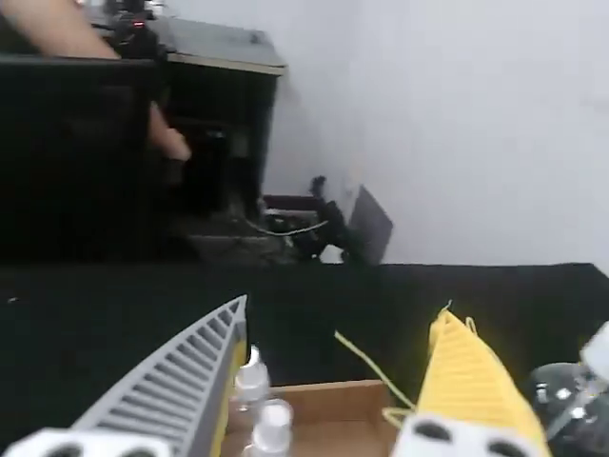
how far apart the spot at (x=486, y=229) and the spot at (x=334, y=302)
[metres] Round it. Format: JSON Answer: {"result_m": 0.66}
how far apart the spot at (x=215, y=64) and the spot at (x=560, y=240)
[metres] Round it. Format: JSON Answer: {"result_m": 1.53}
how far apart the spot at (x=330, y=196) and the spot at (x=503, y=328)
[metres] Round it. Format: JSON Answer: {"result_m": 1.57}
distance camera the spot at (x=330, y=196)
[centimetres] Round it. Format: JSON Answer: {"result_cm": 212}
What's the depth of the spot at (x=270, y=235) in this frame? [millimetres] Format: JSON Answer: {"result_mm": 2083}
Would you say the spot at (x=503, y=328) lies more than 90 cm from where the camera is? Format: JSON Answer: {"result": false}
